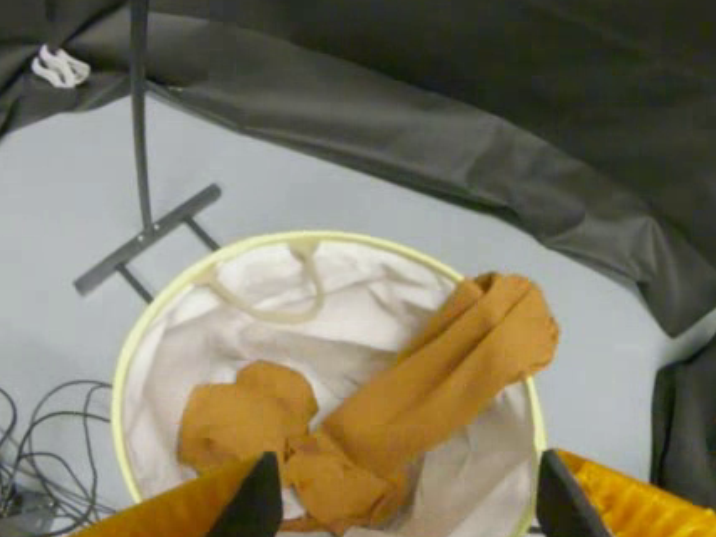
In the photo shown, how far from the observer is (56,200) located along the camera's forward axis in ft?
2.464

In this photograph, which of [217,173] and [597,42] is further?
[217,173]

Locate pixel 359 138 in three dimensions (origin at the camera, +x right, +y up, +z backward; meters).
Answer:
(0.000, 0.252, -0.897)

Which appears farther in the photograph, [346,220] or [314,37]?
[346,220]

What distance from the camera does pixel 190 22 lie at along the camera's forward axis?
2.534ft

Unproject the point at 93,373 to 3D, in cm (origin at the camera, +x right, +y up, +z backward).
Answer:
(-35.4, -16.1, -64.2)

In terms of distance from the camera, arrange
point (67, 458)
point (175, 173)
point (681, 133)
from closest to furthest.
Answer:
point (67, 458) < point (681, 133) < point (175, 173)

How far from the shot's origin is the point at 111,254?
0.741 m

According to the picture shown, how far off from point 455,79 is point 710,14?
392mm

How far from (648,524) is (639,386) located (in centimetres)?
96.6

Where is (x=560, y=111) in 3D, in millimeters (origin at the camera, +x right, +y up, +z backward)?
(307, 271, -745)

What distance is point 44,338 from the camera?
2.118ft

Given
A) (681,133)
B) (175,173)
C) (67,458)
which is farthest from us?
(175,173)

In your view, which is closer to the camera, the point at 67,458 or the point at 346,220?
the point at 67,458

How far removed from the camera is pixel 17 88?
2.731ft

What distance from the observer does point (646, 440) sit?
2.844ft

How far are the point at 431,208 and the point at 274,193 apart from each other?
29.0cm

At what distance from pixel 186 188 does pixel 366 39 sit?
40.6cm

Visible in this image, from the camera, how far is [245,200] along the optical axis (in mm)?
897

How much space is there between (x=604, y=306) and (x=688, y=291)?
18.3 centimetres

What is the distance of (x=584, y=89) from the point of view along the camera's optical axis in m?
0.694

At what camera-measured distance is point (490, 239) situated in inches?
38.55
